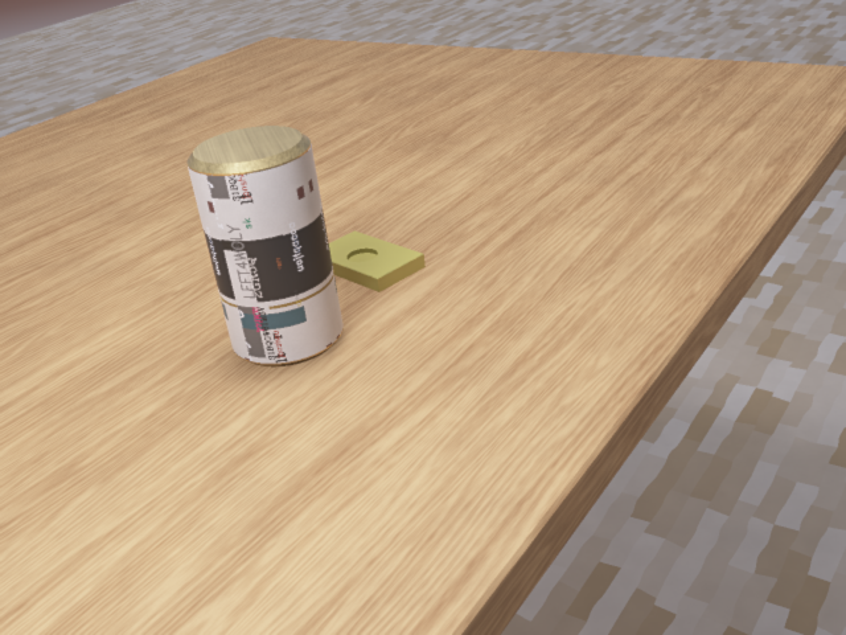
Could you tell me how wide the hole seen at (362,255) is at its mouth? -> Around 0.021 m
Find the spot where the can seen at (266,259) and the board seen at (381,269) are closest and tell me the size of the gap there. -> Around 0.039 m
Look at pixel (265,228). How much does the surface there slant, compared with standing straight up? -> Around 0 deg
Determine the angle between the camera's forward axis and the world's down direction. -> Around 61 deg
